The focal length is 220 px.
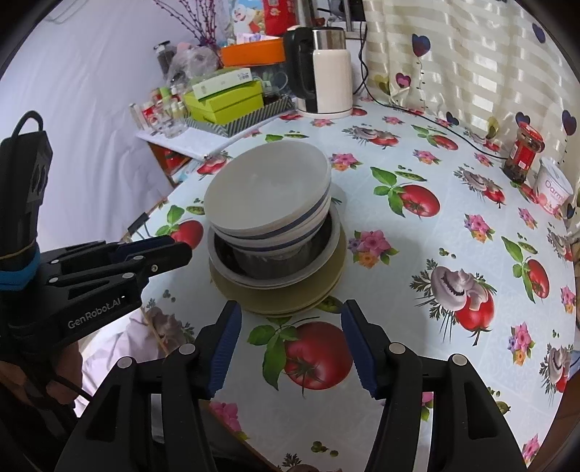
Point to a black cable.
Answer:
(456, 134)

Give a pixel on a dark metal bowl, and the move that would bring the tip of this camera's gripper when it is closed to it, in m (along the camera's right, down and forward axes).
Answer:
(276,261), offset (-0.013, -0.024, 0.065)

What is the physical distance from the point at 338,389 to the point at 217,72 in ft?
2.88

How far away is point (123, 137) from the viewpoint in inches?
29.02

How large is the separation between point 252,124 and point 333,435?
61.1 cm

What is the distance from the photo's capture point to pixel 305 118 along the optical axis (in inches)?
18.92

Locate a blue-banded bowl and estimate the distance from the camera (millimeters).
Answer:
[276, 228], 149 millimeters

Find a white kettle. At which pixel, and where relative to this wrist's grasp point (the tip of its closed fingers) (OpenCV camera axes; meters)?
[332,79], offset (0.094, -0.408, 0.257)

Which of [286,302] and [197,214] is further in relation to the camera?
[197,214]

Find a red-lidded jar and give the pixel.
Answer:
(524,153)

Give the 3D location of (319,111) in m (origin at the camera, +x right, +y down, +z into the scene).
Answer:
(0.072, -0.319, 0.453)

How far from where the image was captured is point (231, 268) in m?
0.20

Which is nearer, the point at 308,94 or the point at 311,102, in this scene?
the point at 308,94

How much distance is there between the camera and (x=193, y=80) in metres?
0.58

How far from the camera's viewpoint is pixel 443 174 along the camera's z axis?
30.9cm

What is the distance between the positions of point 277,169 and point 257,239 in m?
0.07

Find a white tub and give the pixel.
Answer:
[552, 190]

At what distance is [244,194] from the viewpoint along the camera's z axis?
18.0 cm

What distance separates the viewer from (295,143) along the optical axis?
0.19 metres

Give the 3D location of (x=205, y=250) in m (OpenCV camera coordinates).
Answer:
(-0.113, 0.005, 0.285)

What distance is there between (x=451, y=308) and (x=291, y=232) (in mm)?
193

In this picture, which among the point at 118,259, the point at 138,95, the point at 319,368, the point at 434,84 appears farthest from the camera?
the point at 138,95

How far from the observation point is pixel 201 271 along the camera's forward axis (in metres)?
0.27
